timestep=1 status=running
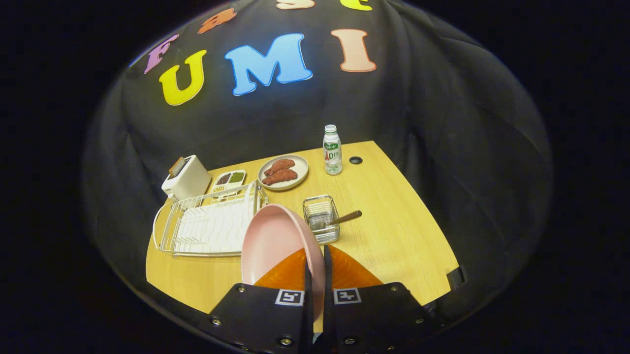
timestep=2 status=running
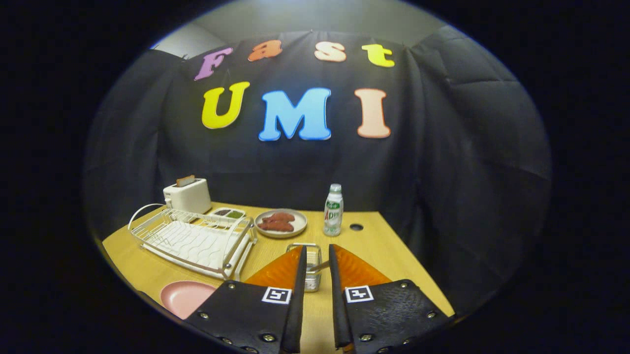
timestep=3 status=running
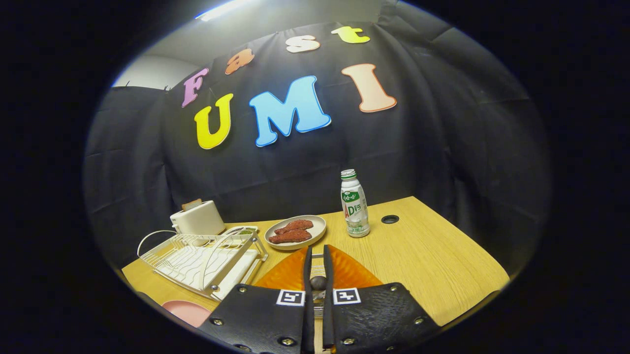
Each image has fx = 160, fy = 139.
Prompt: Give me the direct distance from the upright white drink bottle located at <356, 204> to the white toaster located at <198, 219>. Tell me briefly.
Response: Estimated: 23.4 in.

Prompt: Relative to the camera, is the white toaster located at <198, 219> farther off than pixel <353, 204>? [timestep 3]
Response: Yes

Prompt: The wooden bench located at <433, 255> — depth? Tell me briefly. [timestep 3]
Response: Approximately 9.0 in.

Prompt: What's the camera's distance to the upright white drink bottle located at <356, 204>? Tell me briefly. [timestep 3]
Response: Maybe 15.1 in.

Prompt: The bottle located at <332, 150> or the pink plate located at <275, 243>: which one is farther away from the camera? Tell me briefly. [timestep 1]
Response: The bottle, I'd say.

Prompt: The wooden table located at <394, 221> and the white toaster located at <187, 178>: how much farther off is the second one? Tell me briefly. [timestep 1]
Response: 3.7 in farther.

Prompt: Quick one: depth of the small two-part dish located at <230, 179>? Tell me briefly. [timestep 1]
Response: 24.8 in, roughly.

